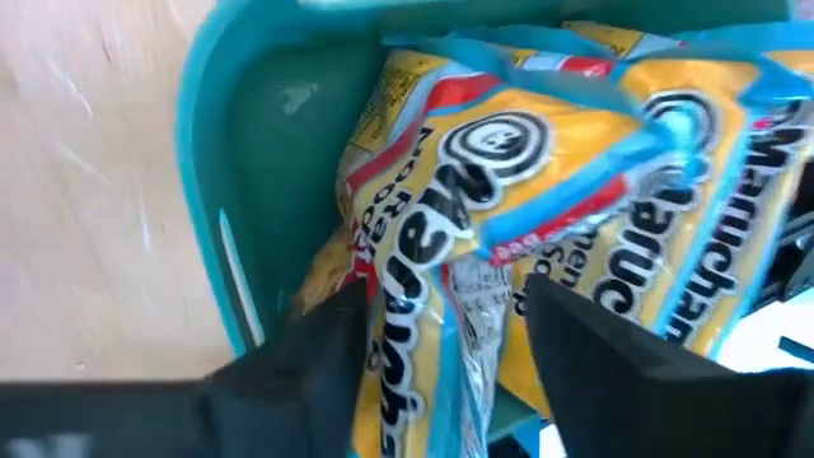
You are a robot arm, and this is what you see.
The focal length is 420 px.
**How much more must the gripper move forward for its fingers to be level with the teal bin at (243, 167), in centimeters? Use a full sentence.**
Along the gripper's pointing direction, the teal bin at (243, 167) lies ahead of the fingertips by 6.1 centimeters.

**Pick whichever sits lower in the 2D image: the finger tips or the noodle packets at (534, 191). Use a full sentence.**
The finger tips are lower in the 2D image.

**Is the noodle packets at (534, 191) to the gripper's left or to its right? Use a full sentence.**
To center on the noodle packets at (534, 191), the arm must translate right.

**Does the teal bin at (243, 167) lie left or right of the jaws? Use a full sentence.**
To bring the tool in line with the teal bin at (243, 167), nudge it left.

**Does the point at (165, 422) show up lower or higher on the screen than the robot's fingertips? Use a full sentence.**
The point at (165, 422) is lower in the photo.

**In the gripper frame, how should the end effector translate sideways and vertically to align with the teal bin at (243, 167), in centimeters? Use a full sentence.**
To center the teal bin at (243, 167) on the tool axis, the gripper moves 7.4 centimeters left and 2.3 centimeters up.

